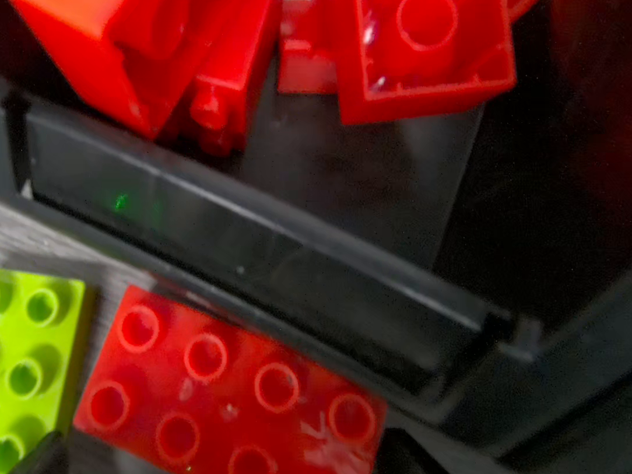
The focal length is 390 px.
Along the camera's viewing axis, the surface at x=145, y=341 is 8.3 centimeters out.
The surface at x=224, y=427 appears at a camera distance of 8.1 centimeters.
Of the surface at x=174, y=35 and the surface at x=341, y=127, the shallower in depth is the surface at x=174, y=35.
The surface at x=414, y=151 appears at a camera distance of 12.3 centimeters.
The 3D distance between the surface at x=224, y=427 and the surface at x=116, y=88 comes to 6.6 centimeters.
The estimated depth of the surface at x=116, y=88 from the camera is 6.2 centimeters.
The range from the camera to the surface at x=133, y=382 is 8.0 centimeters.
